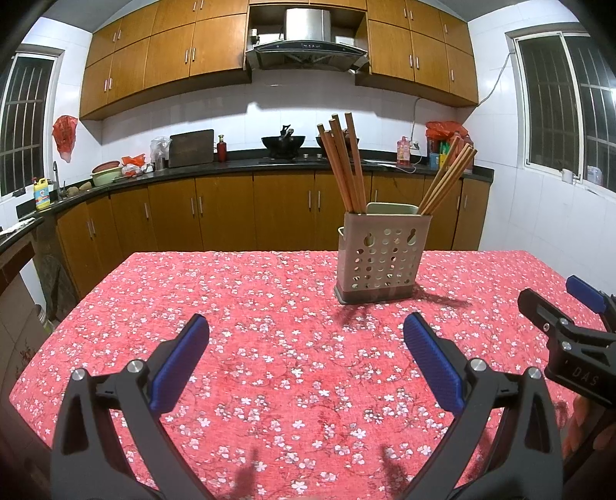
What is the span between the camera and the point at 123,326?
0.267 m

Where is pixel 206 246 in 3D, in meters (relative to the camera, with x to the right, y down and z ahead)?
(-0.689, -0.029, 1.526)

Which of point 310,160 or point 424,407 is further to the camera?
point 310,160

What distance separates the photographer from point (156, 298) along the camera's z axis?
34.4 centimetres

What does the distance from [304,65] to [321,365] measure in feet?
6.698

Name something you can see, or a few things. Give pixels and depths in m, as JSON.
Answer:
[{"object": "red floral tablecloth", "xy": [270, 308], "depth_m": 0.347}, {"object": "beige perforated utensil holder", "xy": [379, 257], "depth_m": 0.331}]

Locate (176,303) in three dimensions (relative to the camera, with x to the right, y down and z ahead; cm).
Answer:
(-21.6, 8.6, 34.0)

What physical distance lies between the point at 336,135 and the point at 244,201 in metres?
1.292

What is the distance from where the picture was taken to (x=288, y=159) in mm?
1521

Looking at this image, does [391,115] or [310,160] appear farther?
[391,115]

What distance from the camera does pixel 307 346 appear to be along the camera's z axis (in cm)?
27.7

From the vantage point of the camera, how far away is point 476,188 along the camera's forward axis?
1.544 meters

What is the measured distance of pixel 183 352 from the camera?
3.03 inches

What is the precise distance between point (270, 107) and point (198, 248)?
126.8 centimetres

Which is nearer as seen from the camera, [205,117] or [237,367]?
[237,367]

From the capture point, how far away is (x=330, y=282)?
41.6 cm

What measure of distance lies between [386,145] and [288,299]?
199.5 centimetres

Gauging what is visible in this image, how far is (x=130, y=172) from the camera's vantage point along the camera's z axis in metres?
1.560
